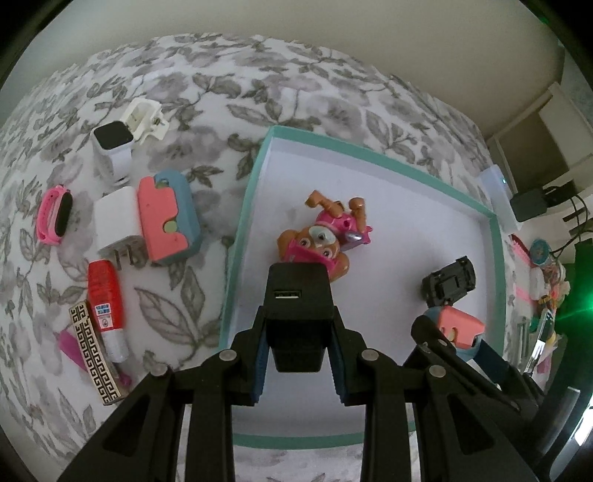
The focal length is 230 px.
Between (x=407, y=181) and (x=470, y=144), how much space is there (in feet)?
0.868

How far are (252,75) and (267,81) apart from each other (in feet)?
0.074

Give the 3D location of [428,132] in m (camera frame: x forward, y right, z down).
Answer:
(0.257, 0.196, -0.180)

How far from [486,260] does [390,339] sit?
18.7cm

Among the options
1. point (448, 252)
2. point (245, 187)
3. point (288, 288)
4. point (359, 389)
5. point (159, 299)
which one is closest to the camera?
point (359, 389)

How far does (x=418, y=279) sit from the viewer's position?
18.9 cm

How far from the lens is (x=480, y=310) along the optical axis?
202 millimetres

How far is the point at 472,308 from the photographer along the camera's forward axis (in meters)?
0.200

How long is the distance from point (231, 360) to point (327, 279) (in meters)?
0.062

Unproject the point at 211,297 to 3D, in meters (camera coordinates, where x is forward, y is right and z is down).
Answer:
(0.154, -0.060, 0.030)

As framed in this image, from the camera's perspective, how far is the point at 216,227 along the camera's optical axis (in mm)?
166

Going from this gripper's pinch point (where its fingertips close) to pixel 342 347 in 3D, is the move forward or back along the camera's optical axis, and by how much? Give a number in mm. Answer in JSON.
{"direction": "back", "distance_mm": 45}

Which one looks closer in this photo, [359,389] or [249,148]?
[359,389]

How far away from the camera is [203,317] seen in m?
0.149

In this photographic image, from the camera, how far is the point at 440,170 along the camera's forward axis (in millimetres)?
237

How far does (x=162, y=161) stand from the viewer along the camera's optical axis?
0.169m

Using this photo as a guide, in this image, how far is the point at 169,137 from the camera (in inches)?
6.88

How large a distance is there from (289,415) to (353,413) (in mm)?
54

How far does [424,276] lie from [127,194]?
264 millimetres

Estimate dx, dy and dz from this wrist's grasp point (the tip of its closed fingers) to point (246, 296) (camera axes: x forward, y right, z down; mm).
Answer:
(25, -34, -6)

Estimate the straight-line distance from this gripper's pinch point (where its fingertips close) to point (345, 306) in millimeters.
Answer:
54

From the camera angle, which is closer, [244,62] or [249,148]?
[249,148]

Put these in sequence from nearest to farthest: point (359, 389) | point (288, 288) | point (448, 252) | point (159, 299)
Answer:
point (359, 389) < point (288, 288) < point (159, 299) < point (448, 252)

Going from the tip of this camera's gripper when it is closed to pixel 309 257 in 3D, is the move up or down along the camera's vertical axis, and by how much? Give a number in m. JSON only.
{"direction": "up", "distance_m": 0.033}

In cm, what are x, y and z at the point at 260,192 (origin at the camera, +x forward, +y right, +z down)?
(17.6, -2.8, -5.0)

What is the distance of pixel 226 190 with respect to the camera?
17.5 centimetres
